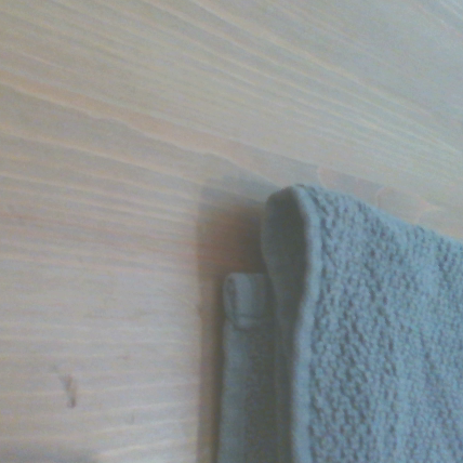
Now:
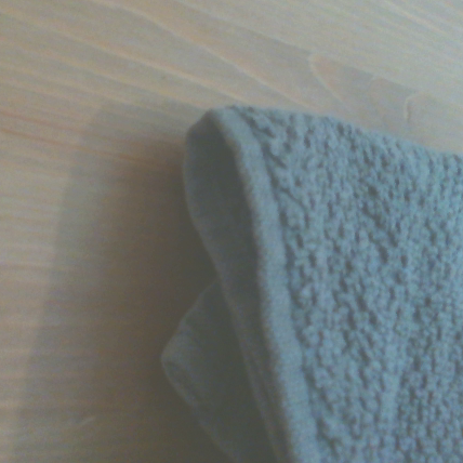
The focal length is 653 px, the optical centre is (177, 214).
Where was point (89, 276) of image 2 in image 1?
[202, 347]
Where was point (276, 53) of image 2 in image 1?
[298, 170]
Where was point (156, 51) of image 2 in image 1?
[230, 180]
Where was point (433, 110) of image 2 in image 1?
[393, 199]
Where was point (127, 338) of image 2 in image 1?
[225, 388]
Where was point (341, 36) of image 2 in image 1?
[336, 151]
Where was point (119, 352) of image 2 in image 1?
[222, 398]
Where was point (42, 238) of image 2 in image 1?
[175, 323]
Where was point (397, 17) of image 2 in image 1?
[368, 131]
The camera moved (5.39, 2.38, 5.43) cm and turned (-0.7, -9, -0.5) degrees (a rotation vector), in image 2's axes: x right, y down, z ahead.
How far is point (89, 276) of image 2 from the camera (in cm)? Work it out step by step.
Same point in image 1: (202, 347)
Lens distortion: small
Without the rotation = (202, 347) rotated by (0.7, 9, 0.5) degrees = (305, 342)
Disparity in x = 305 - 89 = 216 px
Pixels from centre = 305 - 177 = 128 px
Depth = (focal length · move right - pixels from centre · move ahead) / disparity = (653 · 5.39 - 128 · 5.43) / 216 = (3519.67 - 695.04) / 216 = 2824.63 / 216 = 13.1 cm
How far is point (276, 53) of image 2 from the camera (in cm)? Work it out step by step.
Same point in image 1: (298, 170)
Lens distortion: small
Without the rotation = (298, 170) rotated by (0.7, 9, 0.5) degrees = (409, 161)
Disparity in x = 409 - 276 = 133 px
Pixels from centre = 409 - 177 = 232 px
Depth = (focal length · move right - pixels from centre · move ahead) / disparity = (653 · 5.39 - 232 · 5.43) / 133 = (3519.67 - 1259.76) / 133 = 2259.91 / 133 = 17.0 cm
